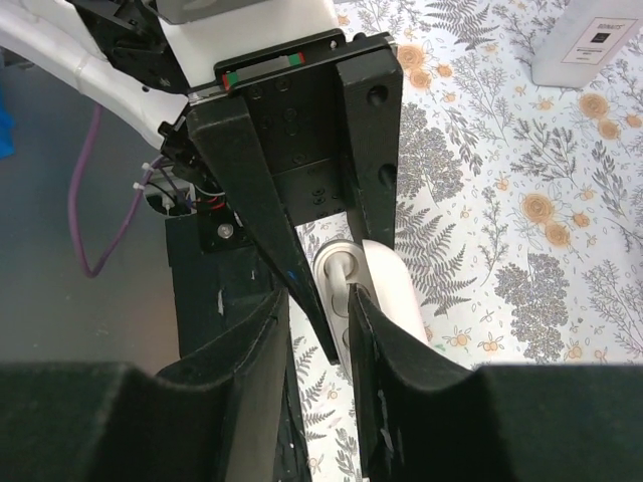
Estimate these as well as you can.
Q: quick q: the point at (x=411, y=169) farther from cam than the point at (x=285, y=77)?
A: Yes.
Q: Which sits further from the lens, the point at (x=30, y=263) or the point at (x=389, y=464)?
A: That's the point at (x=30, y=263).
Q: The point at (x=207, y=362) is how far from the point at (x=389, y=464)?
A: Somewhere around 1.6 inches.
